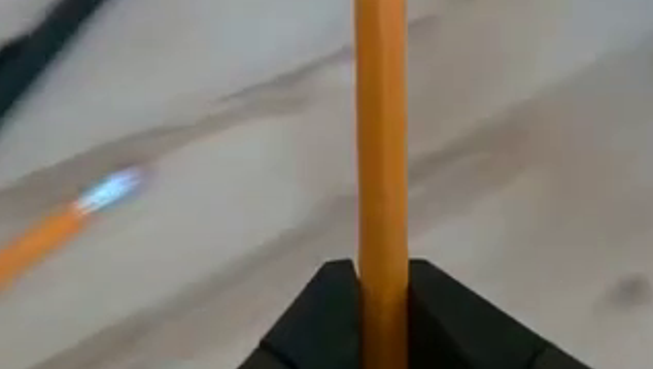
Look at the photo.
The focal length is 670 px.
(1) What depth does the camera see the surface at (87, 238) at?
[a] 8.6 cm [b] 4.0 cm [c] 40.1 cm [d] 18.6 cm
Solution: [d]
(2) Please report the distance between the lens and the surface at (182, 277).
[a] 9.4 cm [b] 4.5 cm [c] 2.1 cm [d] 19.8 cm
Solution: [d]
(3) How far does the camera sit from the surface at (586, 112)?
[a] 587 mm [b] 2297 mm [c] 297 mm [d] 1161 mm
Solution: [c]
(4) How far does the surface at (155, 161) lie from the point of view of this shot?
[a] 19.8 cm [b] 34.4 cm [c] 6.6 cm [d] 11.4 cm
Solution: [a]
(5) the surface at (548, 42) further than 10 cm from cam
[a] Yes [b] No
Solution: [a]
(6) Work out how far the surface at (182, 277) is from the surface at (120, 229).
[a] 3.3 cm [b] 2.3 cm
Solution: [b]
